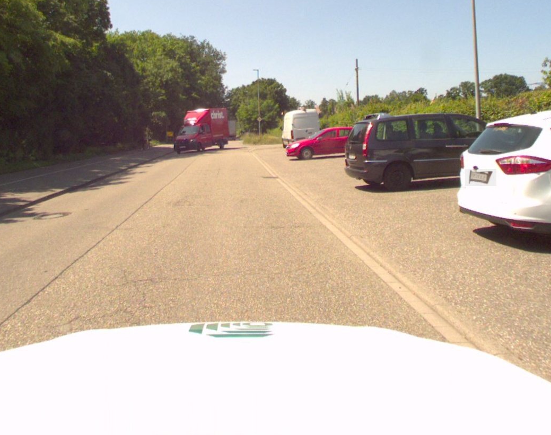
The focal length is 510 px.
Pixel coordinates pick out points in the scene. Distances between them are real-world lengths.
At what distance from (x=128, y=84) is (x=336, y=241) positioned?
43.3 m

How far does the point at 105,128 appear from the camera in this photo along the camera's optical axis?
42.2 metres

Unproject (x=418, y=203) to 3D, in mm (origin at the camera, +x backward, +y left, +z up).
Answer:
(-10136, -2644, 318)

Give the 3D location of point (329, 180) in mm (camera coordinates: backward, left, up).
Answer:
(-15218, -1493, 1108)

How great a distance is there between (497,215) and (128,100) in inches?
1487

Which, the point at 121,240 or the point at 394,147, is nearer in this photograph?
the point at 121,240

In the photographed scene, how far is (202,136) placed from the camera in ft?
131

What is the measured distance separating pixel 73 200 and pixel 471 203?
378 inches

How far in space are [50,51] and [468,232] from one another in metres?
21.5

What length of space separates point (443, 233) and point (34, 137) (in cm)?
2309

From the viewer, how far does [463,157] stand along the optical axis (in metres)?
7.13

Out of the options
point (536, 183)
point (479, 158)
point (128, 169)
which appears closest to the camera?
point (536, 183)

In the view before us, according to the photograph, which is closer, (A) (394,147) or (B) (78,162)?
(A) (394,147)

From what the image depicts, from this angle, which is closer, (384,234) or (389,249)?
(389,249)

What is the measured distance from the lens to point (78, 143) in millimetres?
34800

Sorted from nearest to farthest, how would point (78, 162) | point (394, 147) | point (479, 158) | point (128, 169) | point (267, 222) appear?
point (479, 158)
point (267, 222)
point (394, 147)
point (128, 169)
point (78, 162)

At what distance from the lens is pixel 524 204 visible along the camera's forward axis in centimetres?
617

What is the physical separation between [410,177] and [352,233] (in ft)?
16.4

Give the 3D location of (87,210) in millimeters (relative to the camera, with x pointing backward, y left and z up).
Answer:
(-10660, 4006, 147)

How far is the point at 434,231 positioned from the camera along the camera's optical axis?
7530 mm

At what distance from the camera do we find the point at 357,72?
51.9 m

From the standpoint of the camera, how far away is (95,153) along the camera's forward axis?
34.5 metres

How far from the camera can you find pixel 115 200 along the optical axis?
12032 mm
